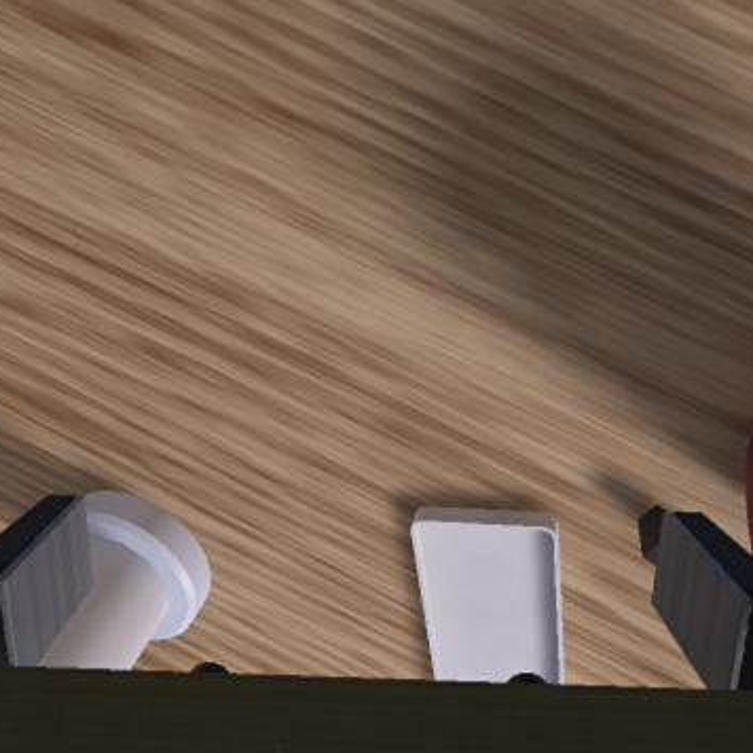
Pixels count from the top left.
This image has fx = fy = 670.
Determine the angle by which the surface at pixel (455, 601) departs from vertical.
90 degrees.

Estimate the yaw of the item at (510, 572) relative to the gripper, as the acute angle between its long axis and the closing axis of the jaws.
80 degrees.

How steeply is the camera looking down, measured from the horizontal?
58 degrees.

